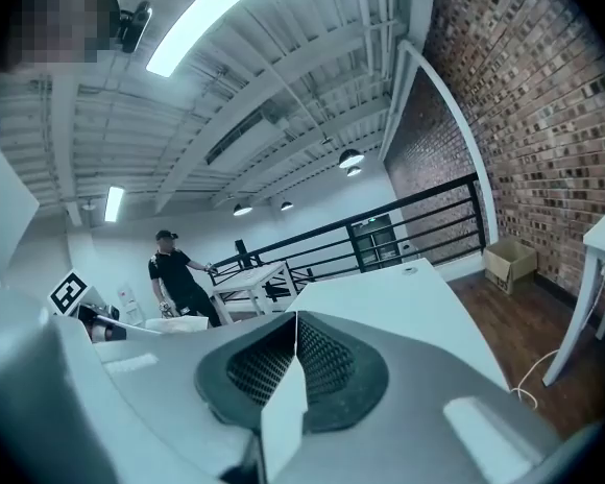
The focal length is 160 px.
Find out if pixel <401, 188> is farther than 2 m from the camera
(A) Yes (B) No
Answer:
A
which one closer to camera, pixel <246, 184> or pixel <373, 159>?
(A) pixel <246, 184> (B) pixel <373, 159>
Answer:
A
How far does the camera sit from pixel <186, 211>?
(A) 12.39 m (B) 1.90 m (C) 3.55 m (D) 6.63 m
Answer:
C
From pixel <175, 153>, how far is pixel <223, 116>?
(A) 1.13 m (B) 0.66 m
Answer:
A
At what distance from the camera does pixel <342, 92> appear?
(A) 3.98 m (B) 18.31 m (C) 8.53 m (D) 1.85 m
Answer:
D
